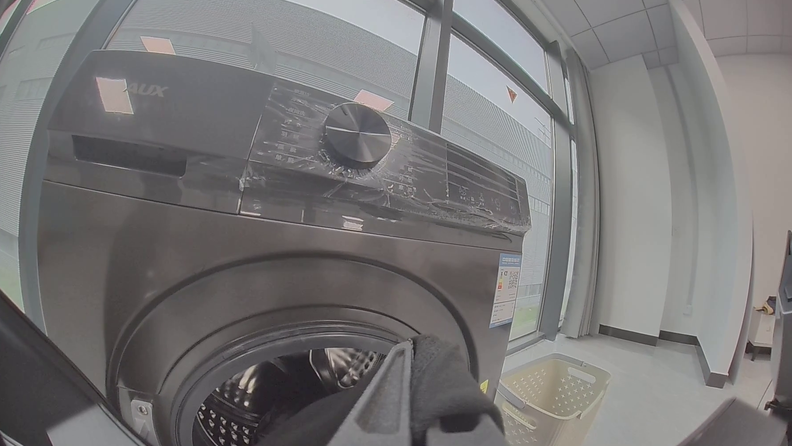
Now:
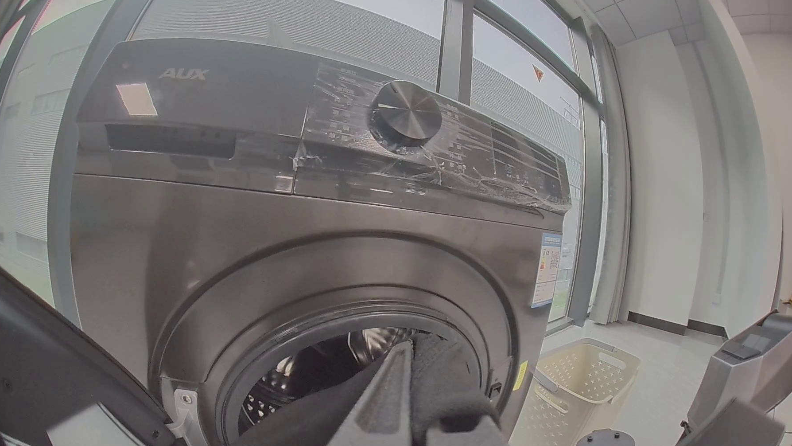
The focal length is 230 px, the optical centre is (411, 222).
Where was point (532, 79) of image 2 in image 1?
[505, 99]
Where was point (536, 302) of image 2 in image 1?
[494, 322]
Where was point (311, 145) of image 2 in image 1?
[258, 166]
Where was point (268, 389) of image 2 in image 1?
[228, 404]
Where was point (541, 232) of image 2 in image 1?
[498, 253]
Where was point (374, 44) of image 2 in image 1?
[351, 59]
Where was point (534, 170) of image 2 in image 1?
[491, 191]
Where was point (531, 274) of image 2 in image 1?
[488, 294]
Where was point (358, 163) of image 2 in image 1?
[304, 185]
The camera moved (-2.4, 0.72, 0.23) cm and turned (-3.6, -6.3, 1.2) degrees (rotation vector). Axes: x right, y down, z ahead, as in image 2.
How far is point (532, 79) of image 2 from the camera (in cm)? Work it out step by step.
Same point in image 1: (505, 99)
Lens distortion: too large to triangulate
Depth by eye ≈ 128.4 cm
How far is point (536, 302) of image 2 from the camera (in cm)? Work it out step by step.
Same point in image 1: (494, 322)
Lens distortion: too large to triangulate
Depth by eye ≈ 30.0 cm
